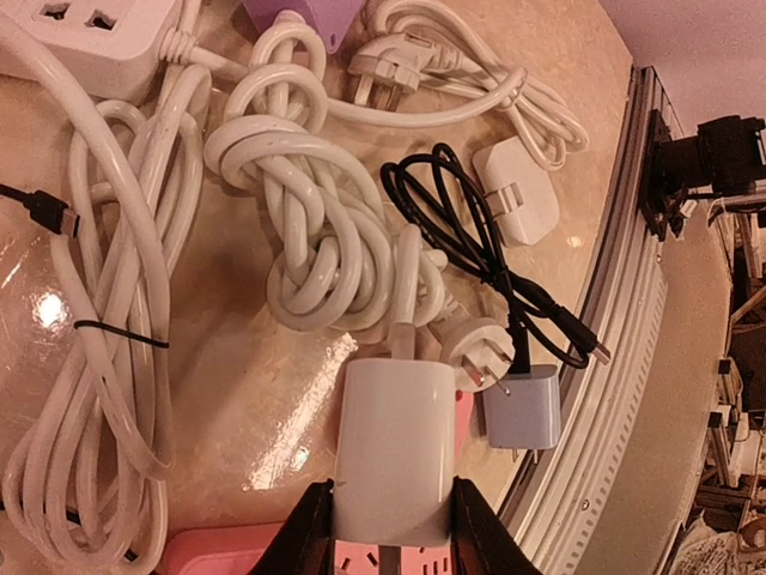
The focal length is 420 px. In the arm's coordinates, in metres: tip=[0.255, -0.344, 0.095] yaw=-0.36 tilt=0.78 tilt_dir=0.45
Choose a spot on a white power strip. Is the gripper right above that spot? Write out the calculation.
White power strip: at (108, 41)
Going straight down, the gripper lands at: (389, 497)
Offset right in the image: about -0.075 m
Offset up in the image: about 0.133 m
Image right, in the arm's axes = (cos(yaw), sin(yaw)) = (cos(-0.36), sin(-0.36)) = (0.936, -0.352)
Image up, in the arm's axes = (-sin(yaw), cos(yaw)) = (0.352, 0.936)
Move = offset right * image right + offset up * image up = -0.075 * (0.936, -0.352) + 0.133 * (0.352, 0.936) = (-0.023, 0.151) m
New position = tip + move = (0.255, -0.344) + (-0.023, 0.151) = (0.232, -0.193) m
Distance to move = sqrt((-0.023)^2 + 0.151^2) = 0.153 m
Lined up (within 0.02 m)? 0.153 >= 0.02, so no
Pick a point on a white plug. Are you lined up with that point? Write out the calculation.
White plug: at (520, 194)
Going straight down, the gripper lands at: (389, 497)
Offset right in the image: about 0.146 m
Offset up in the image: about 0.116 m
Image right, in the arm's axes = (cos(yaw), sin(yaw)) = (cos(-0.36), sin(-0.36)) = (0.936, -0.352)
Image up, in the arm's axes = (-sin(yaw), cos(yaw)) = (0.352, 0.936)
Move = offset right * image right + offset up * image up = 0.146 * (0.936, -0.352) + 0.116 * (0.352, 0.936) = (0.177, 0.057) m
New position = tip + move = (0.255, -0.344) + (0.177, 0.057) = (0.432, -0.287) m
Distance to move = sqrt(0.177^2 + 0.057^2) = 0.186 m
Lined up (within 0.02 m)? 0.186 >= 0.02, so no
